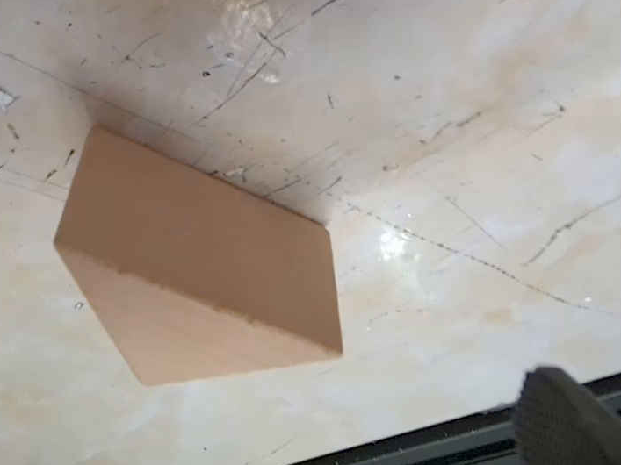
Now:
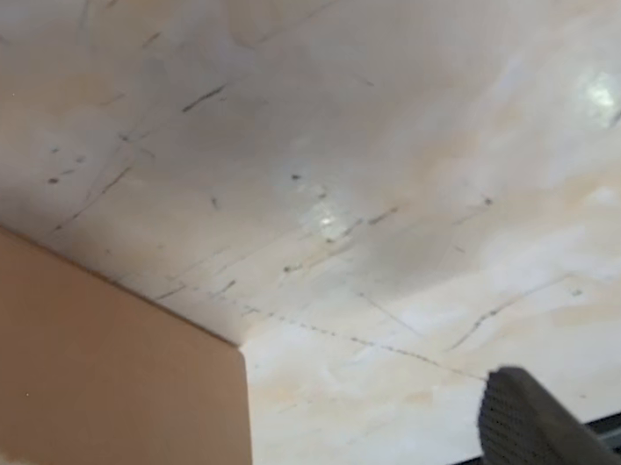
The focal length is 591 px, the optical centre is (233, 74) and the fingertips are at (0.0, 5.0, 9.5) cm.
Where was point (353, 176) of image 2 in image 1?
[445, 79]
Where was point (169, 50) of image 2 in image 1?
out of view
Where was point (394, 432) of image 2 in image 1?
[475, 354]
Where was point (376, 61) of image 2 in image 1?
out of view
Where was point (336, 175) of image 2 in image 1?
[431, 78]
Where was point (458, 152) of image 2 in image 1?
[535, 59]
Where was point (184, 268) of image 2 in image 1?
[300, 162]
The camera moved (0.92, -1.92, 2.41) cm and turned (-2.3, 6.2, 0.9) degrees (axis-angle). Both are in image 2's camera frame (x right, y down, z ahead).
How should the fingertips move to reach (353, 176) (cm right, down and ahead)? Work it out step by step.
In image 1: (445, 79)
Lens distortion: small
With the camera's turn undone = (445, 79) rotated by (2.3, -6.2, -0.9) degrees = (375, 53)
Parallax in y = 53 - 176 = -123 px
Pixels from centre = 53 - 74 = -21 px
Depth = (focal length · move down - pixels from centre · move ahead) / parallax = (591 · (-1.92) - (-21) · 2.41) / (-123) = (-1134.72 - (-50.61)) / (-123) = -1084.11 / (-123) = 8.8 cm
Right of the camera = (x - centre x) · depth / focal length = (353 - 233) · 8.8 / 591 = 1.8 cm
Down from the camera = (y - centre y) · depth / focal length = (176 - 74) · 8.8 / 591 = 1.5 cm
Offset = (right, down, depth) - fingertips = (1.8, 1.5, 8.8) - (0.0, 5.0, 9.5) = (1.8, -3.5, -0.7) cm
Would closing now pinch that exact spot? no
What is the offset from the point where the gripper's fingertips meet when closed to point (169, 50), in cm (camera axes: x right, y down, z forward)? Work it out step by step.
In image 1: out of view, so can't triangulate
Depth ≈ 7.6 cm
Right of the camera = (x - centre x) · depth / focal length = (169 - 233) · 7.6 / 591 = -0.8 cm
Down from the camera = (y - centre y) · depth / focal length = (50 - 74) · 7.6 / 591 = -0.3 cm
Offset = (right, down, depth) - fingertips = (-0.8, -0.3, 7.6) - (0.0, 5.0, 9.5) = (-0.8, -5.3, -1.9) cm
Would closing now pinch that exact spot? no
